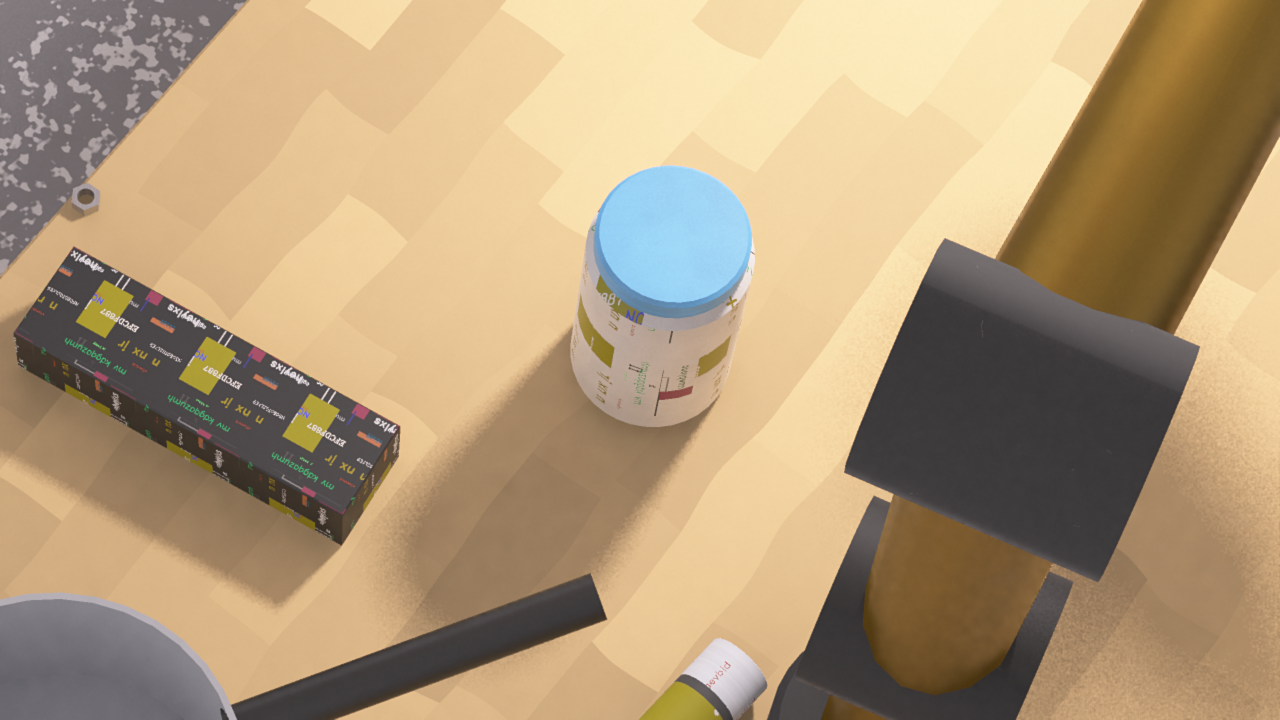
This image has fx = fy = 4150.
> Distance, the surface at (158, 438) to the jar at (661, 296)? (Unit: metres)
0.26 m
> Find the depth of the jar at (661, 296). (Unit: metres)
1.85 m
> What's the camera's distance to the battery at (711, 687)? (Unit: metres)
1.89 m
